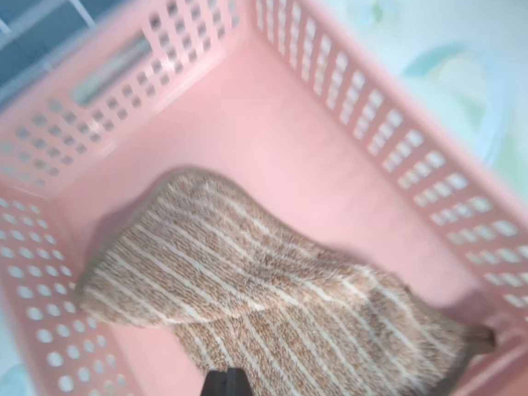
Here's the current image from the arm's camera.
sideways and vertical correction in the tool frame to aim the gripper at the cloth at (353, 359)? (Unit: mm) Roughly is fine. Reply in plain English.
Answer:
Move 79 millimetres right and 91 millimetres down.
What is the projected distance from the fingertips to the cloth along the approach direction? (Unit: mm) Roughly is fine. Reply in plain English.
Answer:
67 millimetres.
